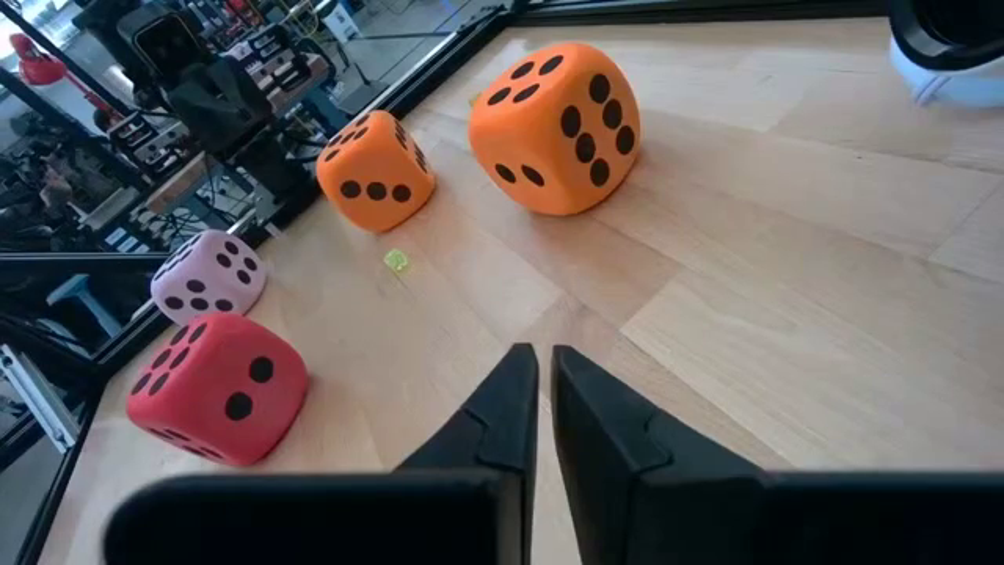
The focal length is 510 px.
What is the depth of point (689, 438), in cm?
6.6
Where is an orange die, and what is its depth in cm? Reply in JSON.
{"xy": [556, 123], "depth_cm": 28.3}
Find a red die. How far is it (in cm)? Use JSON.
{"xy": [221, 385], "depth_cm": 31.9}
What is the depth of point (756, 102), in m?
0.30
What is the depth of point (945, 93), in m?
0.23
